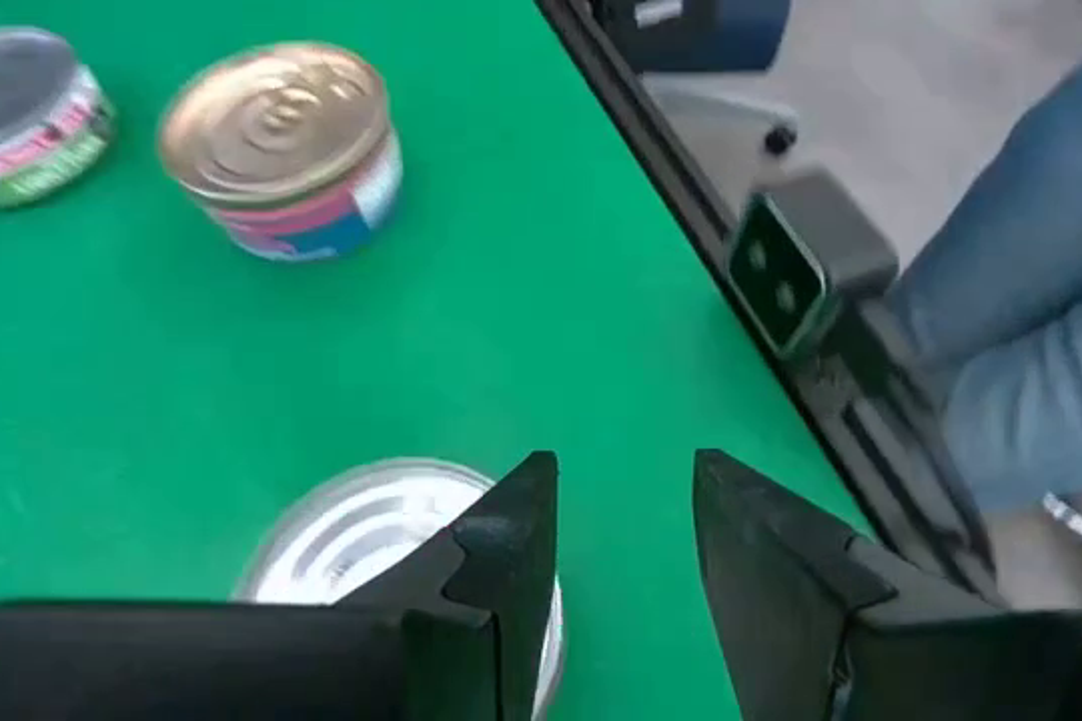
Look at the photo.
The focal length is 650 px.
A grasp on the gold-topped tin at x=285, y=145 requires a jaw opening of about 3.3 inches.
The black frame rail at x=688, y=203 is at a depth of 10.4 inches.
Looking at the gold-topped tin at x=285, y=145 and the silver-topped tin at x=373, y=551, what sits nearer the lens is the silver-topped tin.
